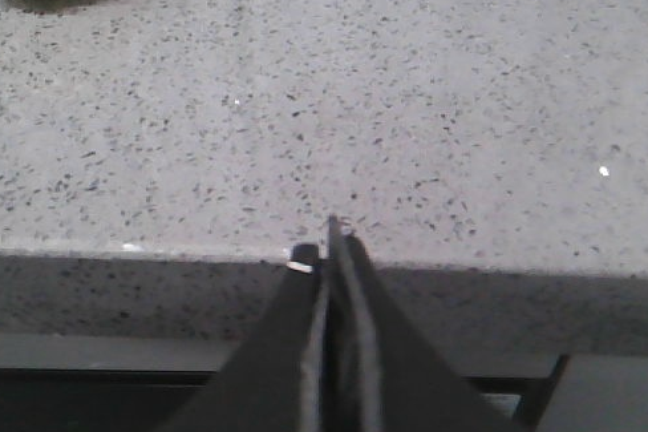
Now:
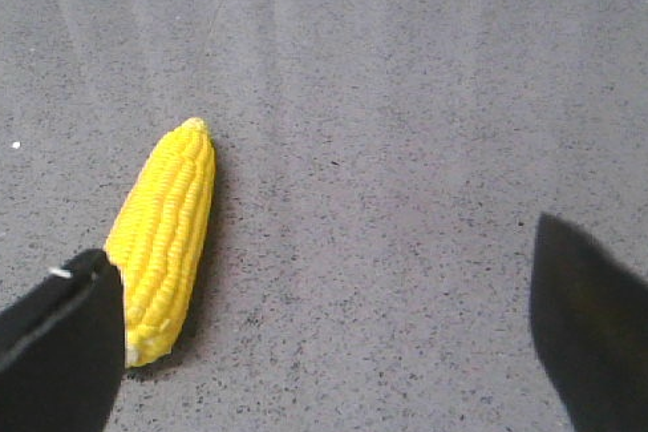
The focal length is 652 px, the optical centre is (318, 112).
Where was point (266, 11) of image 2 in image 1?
out of view
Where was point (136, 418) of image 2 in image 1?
[29, 41]
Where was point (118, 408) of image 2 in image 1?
[7, 34]
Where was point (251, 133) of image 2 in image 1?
out of view
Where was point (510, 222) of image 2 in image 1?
out of view
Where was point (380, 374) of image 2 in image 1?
[345, 17]
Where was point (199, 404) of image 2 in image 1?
[114, 33]
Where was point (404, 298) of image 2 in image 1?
out of view
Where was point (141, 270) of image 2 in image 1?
out of view
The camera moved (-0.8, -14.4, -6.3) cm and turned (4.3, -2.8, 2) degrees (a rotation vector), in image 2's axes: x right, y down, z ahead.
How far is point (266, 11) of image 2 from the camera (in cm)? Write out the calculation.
In image 1: out of view, so can't triangulate
Depth ≈ 64.4 cm
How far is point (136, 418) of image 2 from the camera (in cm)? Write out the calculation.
In image 1: (29, 41)
Lens distortion: small
Without the rotation = (29, 41) rotated by (-4.3, 2.8, -2) degrees = (66, 100)
Disparity in y = 100 - 418 = -318 px
Pixels from centre = 100 - 112 = -12 px
Depth = (focal length × move down - pixels from centre × move ahead) / disparity = (652 × (-14.4) - (-12) × (-6.3)) / (-318) = (-9388.8 - 75.6) / (-318) = -9464.4 / (-318) = 29.8 cm
